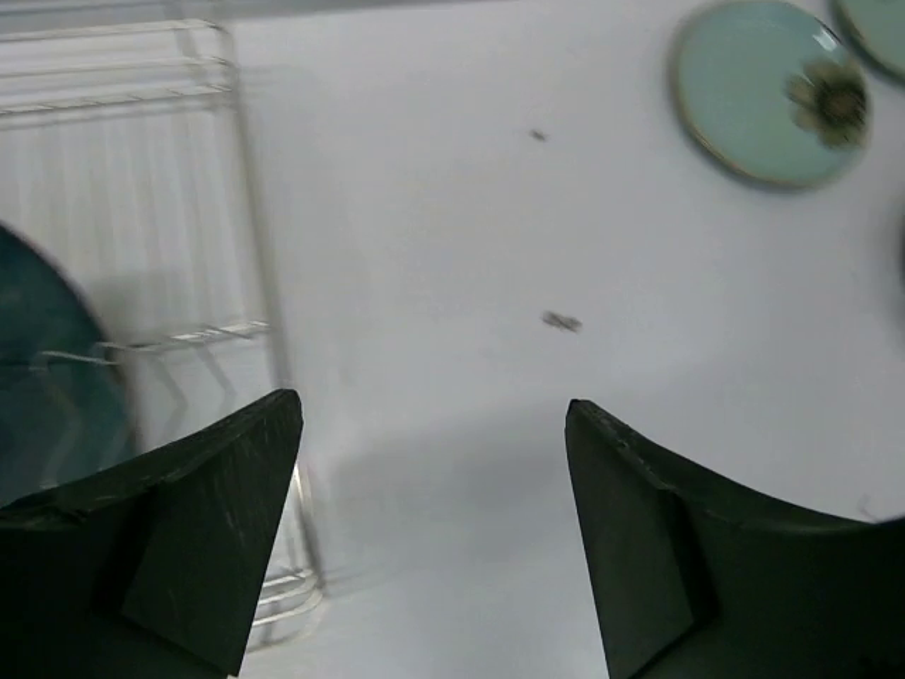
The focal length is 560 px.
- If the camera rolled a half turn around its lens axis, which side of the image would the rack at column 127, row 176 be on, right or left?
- right
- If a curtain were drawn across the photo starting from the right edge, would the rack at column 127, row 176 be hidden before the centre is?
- no
